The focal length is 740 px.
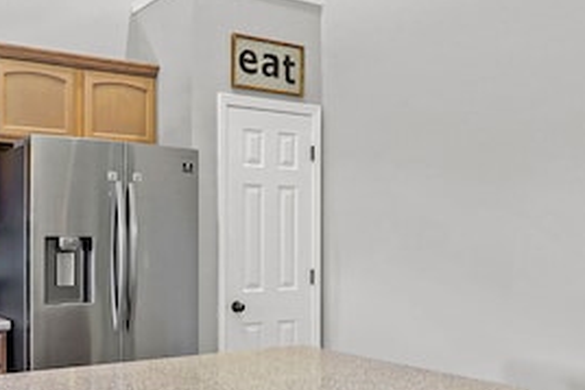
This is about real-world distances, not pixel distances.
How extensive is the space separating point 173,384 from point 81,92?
2.40 meters

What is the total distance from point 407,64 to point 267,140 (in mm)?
850

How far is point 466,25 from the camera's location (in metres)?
3.72

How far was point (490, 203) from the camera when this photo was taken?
3581 mm

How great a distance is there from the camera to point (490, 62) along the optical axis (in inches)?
142

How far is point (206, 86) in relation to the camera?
13.2 ft

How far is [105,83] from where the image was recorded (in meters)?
4.04

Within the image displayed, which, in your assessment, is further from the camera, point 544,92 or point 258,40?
point 258,40

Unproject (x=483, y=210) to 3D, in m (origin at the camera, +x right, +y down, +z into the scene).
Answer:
(0.87, 0.08, 3.61)

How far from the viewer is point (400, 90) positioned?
4025 millimetres

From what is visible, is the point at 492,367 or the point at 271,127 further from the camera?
the point at 271,127

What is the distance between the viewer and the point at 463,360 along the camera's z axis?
365cm

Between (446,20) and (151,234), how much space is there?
5.89ft

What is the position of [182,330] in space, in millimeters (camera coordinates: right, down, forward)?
(-581, 709, 3797)

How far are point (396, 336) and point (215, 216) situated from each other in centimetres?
115

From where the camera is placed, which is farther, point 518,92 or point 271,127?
point 271,127

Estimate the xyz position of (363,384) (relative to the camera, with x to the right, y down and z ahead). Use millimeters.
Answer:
(188, 524, 2065)

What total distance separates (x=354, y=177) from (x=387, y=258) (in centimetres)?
51

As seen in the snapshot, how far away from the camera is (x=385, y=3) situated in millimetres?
4135

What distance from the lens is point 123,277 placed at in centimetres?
358

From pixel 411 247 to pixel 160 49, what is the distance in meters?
1.82
